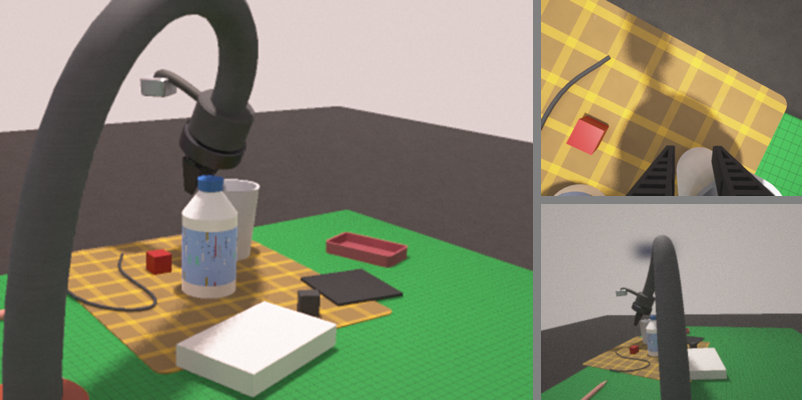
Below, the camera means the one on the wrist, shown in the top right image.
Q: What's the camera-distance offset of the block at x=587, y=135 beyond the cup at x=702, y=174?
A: 4.5 centimeters.
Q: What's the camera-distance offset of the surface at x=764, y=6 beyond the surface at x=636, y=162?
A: 65.7 centimeters.
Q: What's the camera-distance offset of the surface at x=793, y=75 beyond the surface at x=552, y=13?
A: 69.5 centimeters.
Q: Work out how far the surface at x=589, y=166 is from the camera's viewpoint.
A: 20.8 centimeters.
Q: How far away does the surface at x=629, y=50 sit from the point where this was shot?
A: 20.9 centimeters.
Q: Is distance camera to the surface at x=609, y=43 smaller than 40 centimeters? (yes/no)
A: Yes.
